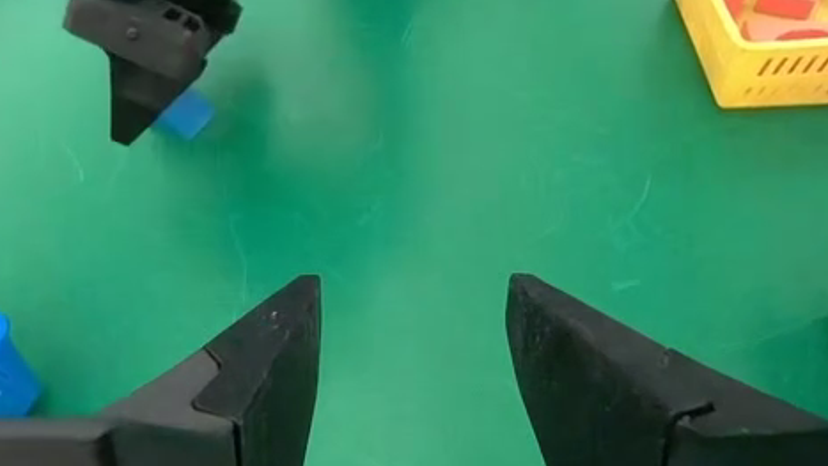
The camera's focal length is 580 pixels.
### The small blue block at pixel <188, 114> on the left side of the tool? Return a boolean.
true

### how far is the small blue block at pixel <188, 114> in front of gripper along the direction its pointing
about 28.3 cm

